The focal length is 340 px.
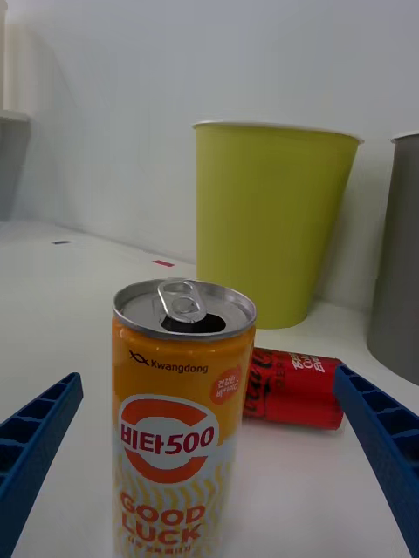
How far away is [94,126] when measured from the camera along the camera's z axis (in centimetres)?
74.1

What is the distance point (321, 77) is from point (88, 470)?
51.6 centimetres

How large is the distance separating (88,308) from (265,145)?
0.930 feet

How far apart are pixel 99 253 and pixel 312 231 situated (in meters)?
0.45

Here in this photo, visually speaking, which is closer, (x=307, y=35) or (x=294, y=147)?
(x=294, y=147)

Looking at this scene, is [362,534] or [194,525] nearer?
[194,525]

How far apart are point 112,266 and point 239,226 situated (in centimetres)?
31.2

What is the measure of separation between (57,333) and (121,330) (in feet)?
0.95

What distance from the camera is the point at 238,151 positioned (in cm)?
34.8

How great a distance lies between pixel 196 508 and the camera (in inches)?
4.92

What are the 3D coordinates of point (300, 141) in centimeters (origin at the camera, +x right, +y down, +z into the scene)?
(8.9, -13.4, 32.9)

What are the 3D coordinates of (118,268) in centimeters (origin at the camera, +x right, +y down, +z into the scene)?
(-15.8, -2.1, 60.3)

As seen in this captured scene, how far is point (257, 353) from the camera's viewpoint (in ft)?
0.83

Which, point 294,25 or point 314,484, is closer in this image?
point 314,484

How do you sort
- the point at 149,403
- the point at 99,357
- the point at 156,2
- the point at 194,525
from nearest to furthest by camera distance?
the point at 149,403, the point at 194,525, the point at 99,357, the point at 156,2

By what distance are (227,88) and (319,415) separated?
50.5cm

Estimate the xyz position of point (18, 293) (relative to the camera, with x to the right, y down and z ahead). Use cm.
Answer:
(-25.4, 1.8, 45.5)

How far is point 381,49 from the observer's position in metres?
0.41

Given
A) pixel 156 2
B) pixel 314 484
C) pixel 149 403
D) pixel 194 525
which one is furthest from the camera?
pixel 156 2

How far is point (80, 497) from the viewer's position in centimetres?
18.9

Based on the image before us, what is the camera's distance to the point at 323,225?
0.39m

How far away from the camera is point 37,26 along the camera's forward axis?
0.77 m

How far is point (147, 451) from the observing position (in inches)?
4.48
